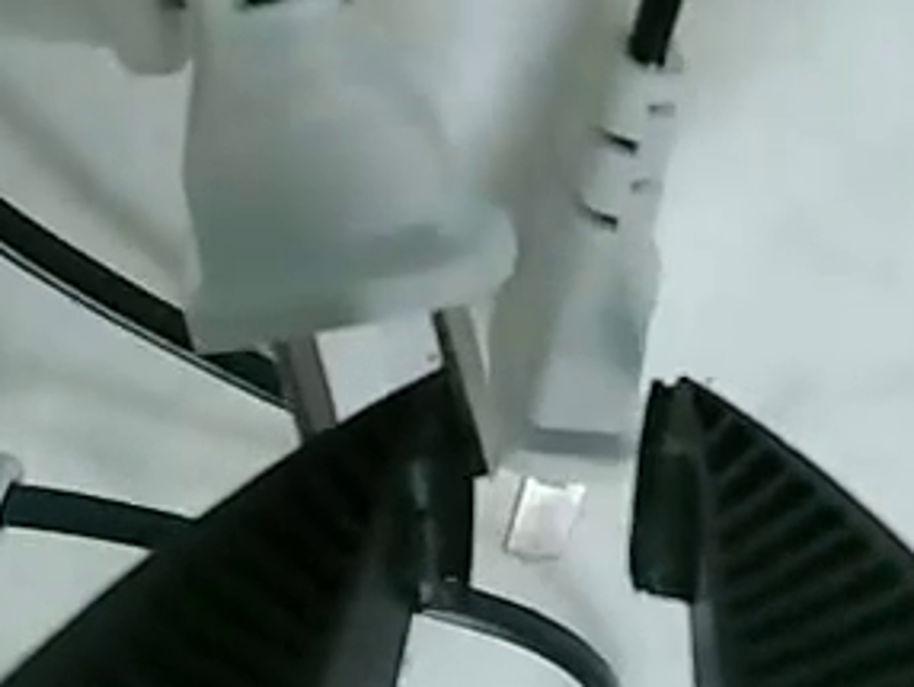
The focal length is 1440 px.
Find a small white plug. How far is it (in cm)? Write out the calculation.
Pixel: (573, 314)
Endpoints: (551, 484), (600, 110)
Apparent span = √((600 - 551)² + (484 - 110)²) = 377 px
Actual span ≈ 3.5 cm
Depth = focal length · actual span / apparent span = 1440 · 3.5 / 377 = 13.4 cm
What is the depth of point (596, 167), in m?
0.126
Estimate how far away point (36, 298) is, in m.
0.155
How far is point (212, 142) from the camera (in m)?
0.107
